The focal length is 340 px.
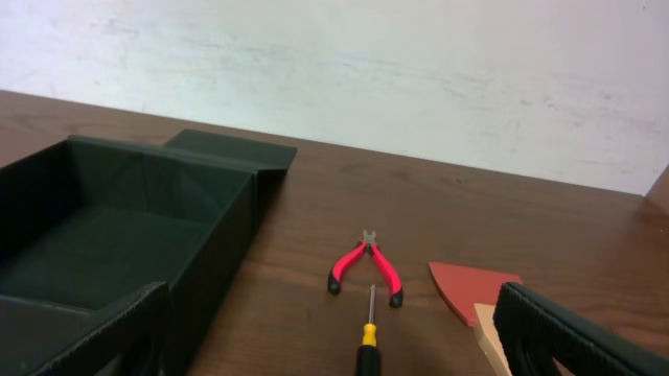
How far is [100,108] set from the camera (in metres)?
0.609

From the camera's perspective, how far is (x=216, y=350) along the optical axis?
25.3cm

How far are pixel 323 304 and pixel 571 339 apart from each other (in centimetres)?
25.6

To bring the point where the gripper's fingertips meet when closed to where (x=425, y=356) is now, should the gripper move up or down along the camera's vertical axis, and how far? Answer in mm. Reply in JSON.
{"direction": "down", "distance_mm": 103}

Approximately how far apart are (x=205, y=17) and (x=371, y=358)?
1.754 ft

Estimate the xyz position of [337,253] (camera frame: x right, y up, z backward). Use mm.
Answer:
(6, -72, -368)

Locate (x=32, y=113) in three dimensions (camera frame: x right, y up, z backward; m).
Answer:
(-0.490, 0.120, -0.551)

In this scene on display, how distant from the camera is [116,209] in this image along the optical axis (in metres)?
0.374

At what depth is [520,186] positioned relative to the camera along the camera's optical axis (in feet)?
1.908

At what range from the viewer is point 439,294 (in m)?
0.336

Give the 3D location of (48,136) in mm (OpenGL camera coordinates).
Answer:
(-417, 74, -495)

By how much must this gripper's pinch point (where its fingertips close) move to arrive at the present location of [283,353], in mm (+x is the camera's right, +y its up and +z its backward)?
(-36, -93, -164)

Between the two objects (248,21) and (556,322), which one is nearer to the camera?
(556,322)

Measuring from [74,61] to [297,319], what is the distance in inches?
24.00

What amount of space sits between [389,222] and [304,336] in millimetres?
197

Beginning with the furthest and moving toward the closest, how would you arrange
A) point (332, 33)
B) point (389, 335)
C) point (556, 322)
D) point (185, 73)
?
point (185, 73) → point (332, 33) → point (389, 335) → point (556, 322)

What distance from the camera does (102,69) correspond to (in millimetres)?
586

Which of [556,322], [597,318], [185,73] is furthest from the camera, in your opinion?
[185,73]

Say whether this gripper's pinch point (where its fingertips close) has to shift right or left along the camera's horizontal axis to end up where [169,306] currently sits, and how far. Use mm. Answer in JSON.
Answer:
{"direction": "left", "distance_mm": 46}

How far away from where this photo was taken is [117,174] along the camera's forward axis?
354 millimetres

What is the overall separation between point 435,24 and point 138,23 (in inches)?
18.56

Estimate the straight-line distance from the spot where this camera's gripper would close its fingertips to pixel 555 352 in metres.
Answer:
0.053

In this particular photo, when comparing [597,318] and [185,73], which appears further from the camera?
[185,73]

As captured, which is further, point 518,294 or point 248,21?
point 248,21

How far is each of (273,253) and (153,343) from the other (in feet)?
0.882

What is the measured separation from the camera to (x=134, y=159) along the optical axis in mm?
342

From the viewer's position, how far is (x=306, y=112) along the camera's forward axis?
0.593 metres
